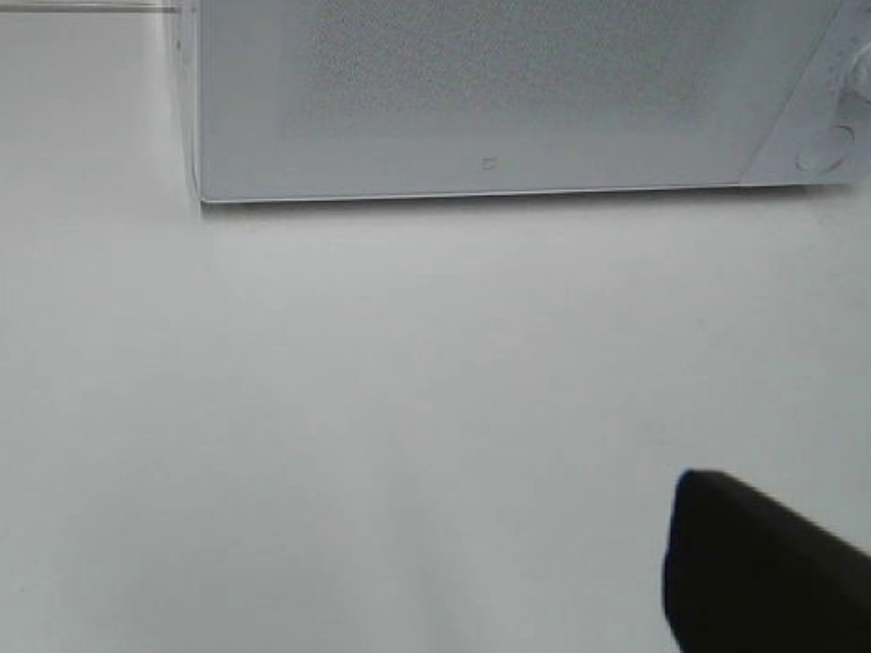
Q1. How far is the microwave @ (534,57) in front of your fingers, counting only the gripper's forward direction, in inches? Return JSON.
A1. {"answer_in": 15.4}

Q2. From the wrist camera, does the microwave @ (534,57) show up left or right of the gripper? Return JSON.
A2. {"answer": "right"}

